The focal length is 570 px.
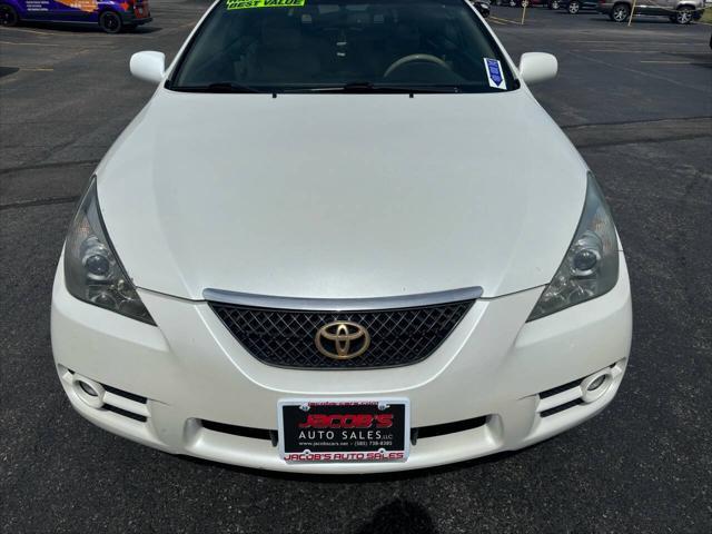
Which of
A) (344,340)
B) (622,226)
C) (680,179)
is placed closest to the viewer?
(344,340)

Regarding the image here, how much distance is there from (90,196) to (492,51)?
1939 millimetres

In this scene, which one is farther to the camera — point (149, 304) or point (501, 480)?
point (501, 480)

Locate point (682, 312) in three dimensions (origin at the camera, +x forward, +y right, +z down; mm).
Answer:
(2795, 1608, 222)

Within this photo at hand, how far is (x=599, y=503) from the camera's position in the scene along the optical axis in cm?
175

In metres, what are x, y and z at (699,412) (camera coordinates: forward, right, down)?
(2.13, 1.29, 0.54)

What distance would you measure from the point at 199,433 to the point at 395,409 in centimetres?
53

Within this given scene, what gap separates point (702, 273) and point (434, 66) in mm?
1930

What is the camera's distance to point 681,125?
21.5 ft

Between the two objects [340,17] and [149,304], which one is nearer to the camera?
[149,304]

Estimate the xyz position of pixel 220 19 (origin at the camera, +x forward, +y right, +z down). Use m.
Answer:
(2.89, -0.69, -1.26)

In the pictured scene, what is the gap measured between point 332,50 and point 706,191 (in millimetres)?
3395

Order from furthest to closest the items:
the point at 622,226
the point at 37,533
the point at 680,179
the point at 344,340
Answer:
the point at 680,179
the point at 622,226
the point at 37,533
the point at 344,340

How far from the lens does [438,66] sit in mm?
2600

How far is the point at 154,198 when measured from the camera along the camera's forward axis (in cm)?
170

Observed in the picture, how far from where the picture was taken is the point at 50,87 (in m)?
7.95

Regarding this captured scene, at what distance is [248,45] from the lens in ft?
8.84

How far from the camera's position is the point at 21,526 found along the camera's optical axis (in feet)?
5.42

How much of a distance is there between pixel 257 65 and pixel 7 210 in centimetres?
230

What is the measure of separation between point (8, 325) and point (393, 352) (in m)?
2.03

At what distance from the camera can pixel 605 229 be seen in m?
1.72

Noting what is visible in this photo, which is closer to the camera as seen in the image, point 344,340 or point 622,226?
point 344,340

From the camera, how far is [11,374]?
227cm
